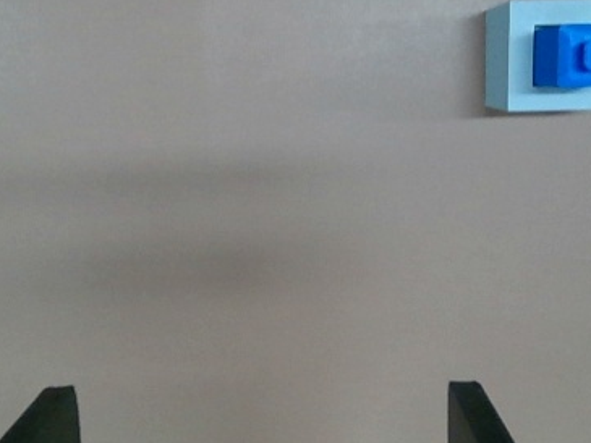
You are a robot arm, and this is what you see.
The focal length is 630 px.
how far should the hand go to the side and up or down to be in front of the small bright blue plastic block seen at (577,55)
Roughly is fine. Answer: right 8 inches / up 4 inches
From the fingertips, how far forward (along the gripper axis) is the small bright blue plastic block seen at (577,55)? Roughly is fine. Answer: ~12 inches
